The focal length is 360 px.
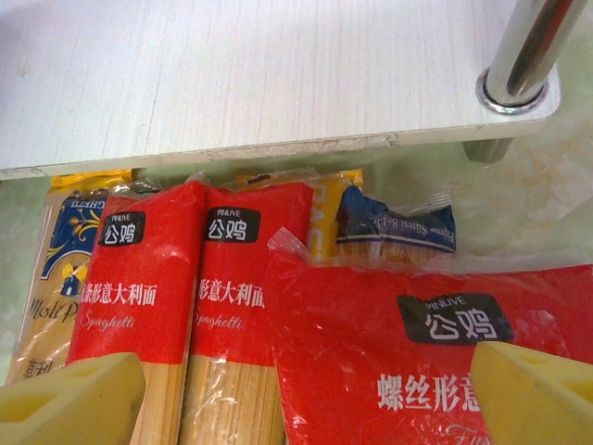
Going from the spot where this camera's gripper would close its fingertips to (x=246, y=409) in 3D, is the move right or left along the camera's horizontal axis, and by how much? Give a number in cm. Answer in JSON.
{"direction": "left", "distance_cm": 2.9}

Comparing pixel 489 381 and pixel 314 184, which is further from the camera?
pixel 314 184

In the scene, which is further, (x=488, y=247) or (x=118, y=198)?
(x=118, y=198)

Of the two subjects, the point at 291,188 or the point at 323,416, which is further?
the point at 291,188

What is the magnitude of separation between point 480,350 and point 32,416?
0.313 ft

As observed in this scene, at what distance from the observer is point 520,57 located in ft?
0.486

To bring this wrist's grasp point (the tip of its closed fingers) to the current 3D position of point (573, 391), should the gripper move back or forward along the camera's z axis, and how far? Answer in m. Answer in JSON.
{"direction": "back", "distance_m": 0.027}

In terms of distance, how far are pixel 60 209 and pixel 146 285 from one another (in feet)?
0.399

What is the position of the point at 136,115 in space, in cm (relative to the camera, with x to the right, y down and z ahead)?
(-11.1, -7.4, 24.5)

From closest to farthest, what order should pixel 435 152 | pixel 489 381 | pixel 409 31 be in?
pixel 489 381 < pixel 409 31 < pixel 435 152

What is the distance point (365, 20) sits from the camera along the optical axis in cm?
21.2

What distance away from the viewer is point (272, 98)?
21.6cm

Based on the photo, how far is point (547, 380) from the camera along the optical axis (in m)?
0.068

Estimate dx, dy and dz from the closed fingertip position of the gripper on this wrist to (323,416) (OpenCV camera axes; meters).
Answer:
(0.008, 0.040, 0.048)

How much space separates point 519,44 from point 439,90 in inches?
1.80

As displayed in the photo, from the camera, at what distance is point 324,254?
21.8cm

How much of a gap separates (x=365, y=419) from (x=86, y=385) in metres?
0.107

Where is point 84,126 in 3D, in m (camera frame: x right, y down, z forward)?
(-0.154, -0.069, 0.257)

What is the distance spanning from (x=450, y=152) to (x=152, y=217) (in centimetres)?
19.5

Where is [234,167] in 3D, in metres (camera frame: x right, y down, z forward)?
(-0.051, -0.044, 0.285)

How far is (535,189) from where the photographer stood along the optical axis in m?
0.221

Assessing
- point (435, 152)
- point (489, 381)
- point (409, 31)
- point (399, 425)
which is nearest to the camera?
point (489, 381)

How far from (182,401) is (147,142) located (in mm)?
159

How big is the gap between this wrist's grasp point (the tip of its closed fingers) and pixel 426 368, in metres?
0.074

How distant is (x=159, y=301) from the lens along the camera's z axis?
200 mm

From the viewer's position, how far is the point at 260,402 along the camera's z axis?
187 mm

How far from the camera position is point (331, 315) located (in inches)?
6.03
